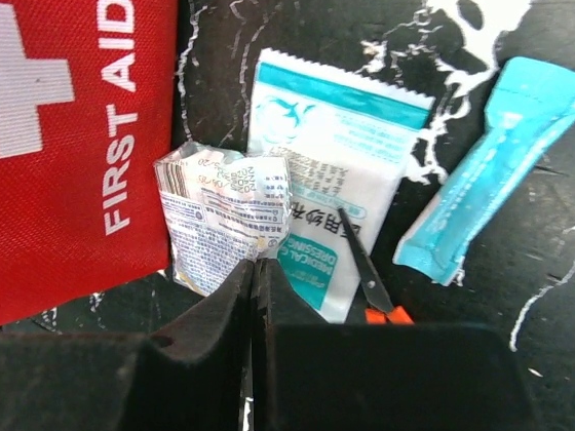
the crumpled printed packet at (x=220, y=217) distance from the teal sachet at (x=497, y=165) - 9.8 centimetres
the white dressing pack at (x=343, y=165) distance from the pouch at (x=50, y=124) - 9.3 centimetres
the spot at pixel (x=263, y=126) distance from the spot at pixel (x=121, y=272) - 8.4 centimetres
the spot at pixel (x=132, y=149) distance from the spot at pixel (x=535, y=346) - 16.1 centimetres
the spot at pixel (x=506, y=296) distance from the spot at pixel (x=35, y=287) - 15.9 centimetres
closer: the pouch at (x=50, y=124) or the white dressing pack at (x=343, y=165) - the pouch
